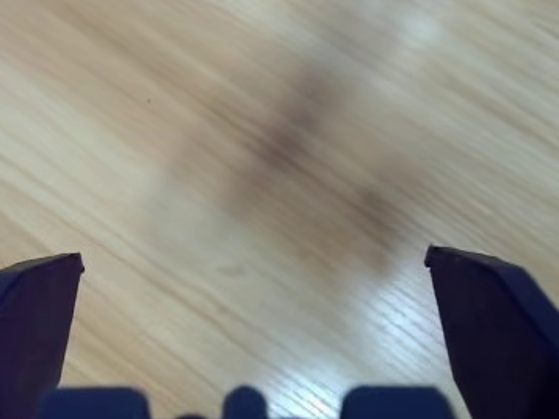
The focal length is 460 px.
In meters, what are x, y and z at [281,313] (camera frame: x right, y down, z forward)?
(0.001, 0.049, 0.216)

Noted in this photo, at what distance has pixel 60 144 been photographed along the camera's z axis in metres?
0.23

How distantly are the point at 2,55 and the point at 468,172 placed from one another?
0.23 meters

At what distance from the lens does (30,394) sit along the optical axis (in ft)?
0.28

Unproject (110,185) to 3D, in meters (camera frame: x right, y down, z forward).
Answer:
(-0.084, -0.012, 0.229)

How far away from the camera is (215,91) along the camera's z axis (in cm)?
22.5

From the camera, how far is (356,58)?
21.9cm

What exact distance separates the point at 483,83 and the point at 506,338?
0.500ft

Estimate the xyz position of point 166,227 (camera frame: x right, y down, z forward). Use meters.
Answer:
(-0.055, 0.009, 0.225)

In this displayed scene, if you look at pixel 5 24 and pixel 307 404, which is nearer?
pixel 307 404

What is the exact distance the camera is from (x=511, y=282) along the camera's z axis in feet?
0.30

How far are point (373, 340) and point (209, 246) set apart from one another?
8.9 cm

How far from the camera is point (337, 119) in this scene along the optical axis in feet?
0.72

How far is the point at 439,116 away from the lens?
0.700 ft

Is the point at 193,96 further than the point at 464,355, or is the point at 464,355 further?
the point at 193,96

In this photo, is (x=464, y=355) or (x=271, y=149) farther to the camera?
(x=271, y=149)

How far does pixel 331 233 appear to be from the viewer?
0.22 metres

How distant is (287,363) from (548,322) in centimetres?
15.0

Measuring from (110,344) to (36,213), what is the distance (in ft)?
0.26

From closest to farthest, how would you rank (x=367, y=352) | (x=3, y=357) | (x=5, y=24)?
(x=3, y=357) < (x=367, y=352) < (x=5, y=24)

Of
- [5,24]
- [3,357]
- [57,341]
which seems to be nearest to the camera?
[3,357]

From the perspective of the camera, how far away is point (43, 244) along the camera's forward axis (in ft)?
0.76

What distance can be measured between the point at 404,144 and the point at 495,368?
0.452ft
